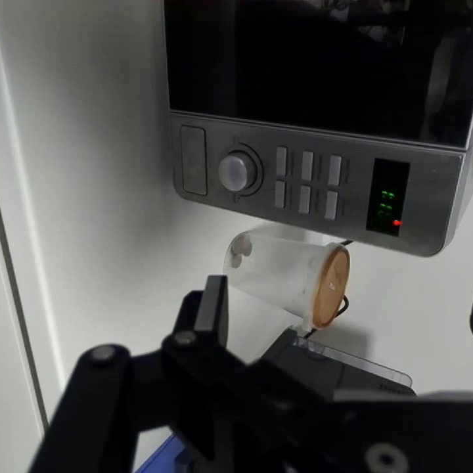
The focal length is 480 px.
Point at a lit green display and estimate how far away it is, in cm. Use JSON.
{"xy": [388, 196], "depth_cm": 31.3}
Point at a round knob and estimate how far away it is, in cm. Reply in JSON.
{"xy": [236, 171], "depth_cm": 35.8}
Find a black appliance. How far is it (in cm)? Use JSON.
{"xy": [332, 368], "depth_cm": 75.5}
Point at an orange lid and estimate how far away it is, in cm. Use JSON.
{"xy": [332, 288], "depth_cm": 52.5}
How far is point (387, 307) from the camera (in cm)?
84.5
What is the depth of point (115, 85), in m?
0.35
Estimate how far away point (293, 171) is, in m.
0.34
